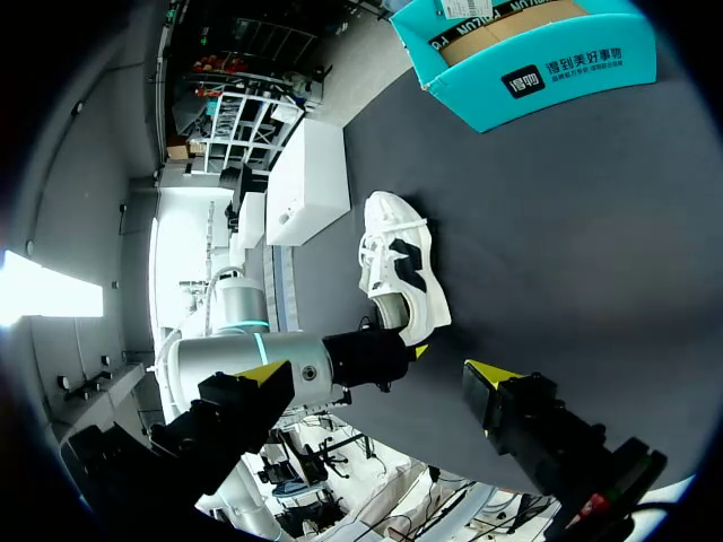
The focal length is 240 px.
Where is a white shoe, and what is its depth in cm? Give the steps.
Pixel: (395, 247)
Edge pixels: (361, 276), (429, 259)
Size in the image = sqrt((429 - 361)^2 + (276 - 259)^2) = 70 px
True size: about 12.4 cm
Distance from the camera = focal length * true size / size in the image = 240 * 12.4 / 70 = 42.5 cm
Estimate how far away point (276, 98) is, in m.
2.39
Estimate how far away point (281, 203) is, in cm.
83.1
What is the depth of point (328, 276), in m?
0.74
